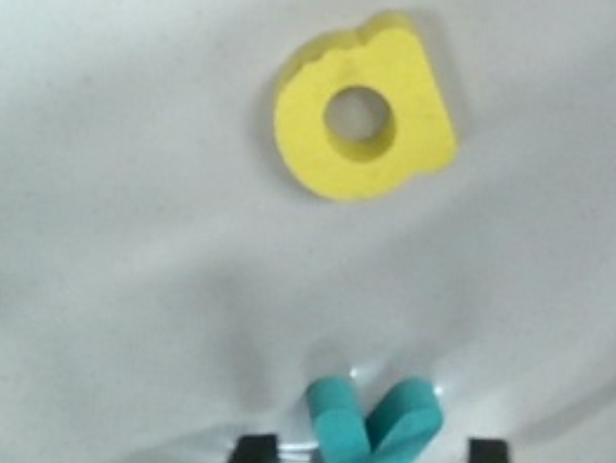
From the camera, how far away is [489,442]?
154mm

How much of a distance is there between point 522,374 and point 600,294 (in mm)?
21

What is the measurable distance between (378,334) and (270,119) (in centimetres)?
4.5

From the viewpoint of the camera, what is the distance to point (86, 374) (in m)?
0.159

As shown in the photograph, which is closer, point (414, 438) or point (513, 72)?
point (513, 72)

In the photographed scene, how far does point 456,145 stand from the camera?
0.145m

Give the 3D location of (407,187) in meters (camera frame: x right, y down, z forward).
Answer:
(0.016, -0.007, 0.148)

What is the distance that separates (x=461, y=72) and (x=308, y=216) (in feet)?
0.111

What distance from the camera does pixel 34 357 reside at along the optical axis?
15.6 centimetres

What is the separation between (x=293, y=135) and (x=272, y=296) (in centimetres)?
3.2

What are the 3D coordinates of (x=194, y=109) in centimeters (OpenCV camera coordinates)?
(-1.7, -1.8, 13.9)

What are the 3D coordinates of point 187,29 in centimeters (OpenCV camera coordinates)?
(-1.7, -2.9, 13.3)

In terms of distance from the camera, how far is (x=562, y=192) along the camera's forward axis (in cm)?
15.2

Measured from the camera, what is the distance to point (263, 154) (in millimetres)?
144

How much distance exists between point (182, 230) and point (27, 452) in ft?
0.157

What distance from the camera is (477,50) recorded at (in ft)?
0.454

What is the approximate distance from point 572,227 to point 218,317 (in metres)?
0.062

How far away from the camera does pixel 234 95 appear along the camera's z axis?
139mm

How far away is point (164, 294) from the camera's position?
15.4 cm

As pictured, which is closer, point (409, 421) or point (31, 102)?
point (31, 102)

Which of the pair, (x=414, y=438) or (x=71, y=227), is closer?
(x=71, y=227)
